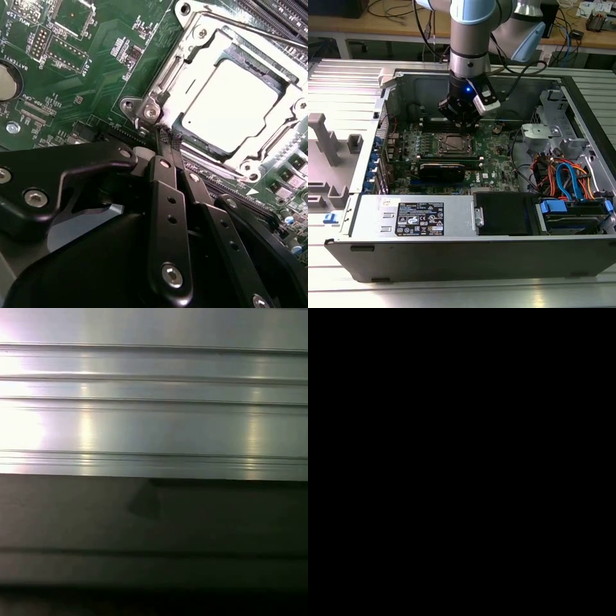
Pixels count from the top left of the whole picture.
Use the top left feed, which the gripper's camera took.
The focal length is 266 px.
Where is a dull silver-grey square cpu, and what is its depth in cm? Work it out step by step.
Pixel: (231, 100)
Edge pixels: (208, 142), (254, 76)
Apparent span = √((254 − 208)² + (142 − 76)²) = 80 px
Real span ≈ 4.2 cm
Distance from the camera = focal length × real span ÷ apparent span = 266 × 4.2 ÷ 80 = 14.0 cm
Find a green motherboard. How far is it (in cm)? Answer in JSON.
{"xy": [97, 60], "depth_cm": 13.9}
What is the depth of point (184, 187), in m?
0.119
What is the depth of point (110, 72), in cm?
14.2
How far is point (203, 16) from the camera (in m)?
0.125
